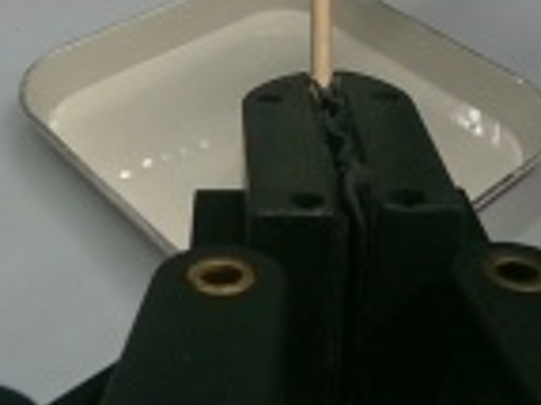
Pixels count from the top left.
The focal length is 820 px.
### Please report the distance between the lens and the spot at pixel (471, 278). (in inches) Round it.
3 in

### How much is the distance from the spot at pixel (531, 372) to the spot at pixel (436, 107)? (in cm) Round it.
26 cm

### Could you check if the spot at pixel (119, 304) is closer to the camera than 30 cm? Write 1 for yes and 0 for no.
1

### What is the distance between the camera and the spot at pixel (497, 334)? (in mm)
66 mm

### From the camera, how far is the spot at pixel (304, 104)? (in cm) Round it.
10 cm

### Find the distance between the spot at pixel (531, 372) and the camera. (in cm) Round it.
6 cm

